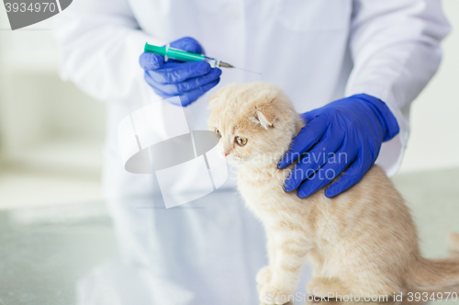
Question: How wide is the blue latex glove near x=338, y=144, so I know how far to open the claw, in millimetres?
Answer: 95 millimetres

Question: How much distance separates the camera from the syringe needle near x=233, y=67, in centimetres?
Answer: 66.5 centimetres

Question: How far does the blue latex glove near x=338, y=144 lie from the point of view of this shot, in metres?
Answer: 0.657 metres

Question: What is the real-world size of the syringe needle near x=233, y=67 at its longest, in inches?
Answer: 2.0 inches

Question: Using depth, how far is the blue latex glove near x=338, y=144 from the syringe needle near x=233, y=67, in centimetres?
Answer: 15.1 centimetres

